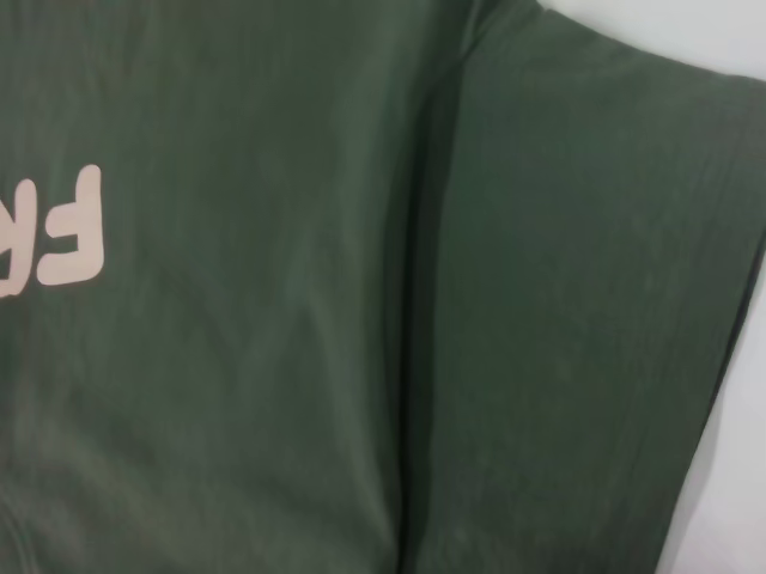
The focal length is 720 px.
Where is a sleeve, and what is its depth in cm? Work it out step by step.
Location: (587, 311)
Endpoints: (434, 278), (732, 345)
Span in the image = √((732 − 434)² + (345 − 278)²) = 305 px
Real span ≈ 8.8 cm
Depth = focal length × real span / span in the image = 720 × 8.8 / 305 = 20.8 cm
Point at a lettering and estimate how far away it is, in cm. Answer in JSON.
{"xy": [66, 233], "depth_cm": 29.9}
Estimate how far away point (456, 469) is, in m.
0.22
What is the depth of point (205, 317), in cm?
26.5
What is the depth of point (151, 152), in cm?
28.9
